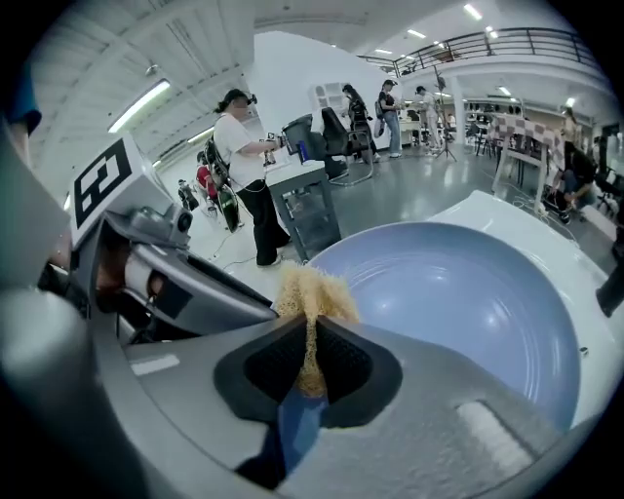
Of pixel (355,188) and pixel (354,318), the lower depth value goes to pixel (354,318).
The photo places the sponge @ (310,289) at a depth of eleven centimetres.
As the crow flies, pixel (327,216) to the sponge @ (310,289) is one hundred five centimetres.
distance from pixel (305,207) to pixel (354,318) is roughly one hundred seventeen centimetres
